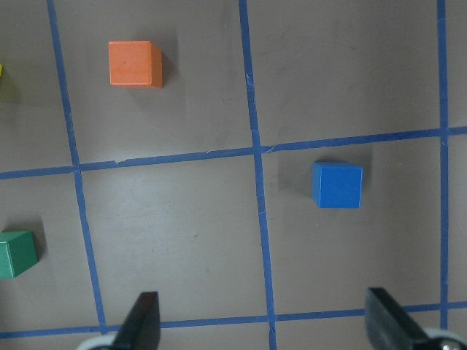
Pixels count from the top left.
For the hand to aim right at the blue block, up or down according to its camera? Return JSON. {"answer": "up"}
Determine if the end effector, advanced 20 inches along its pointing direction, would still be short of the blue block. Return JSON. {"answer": false}
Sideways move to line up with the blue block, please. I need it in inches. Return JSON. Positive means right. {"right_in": 4.2}
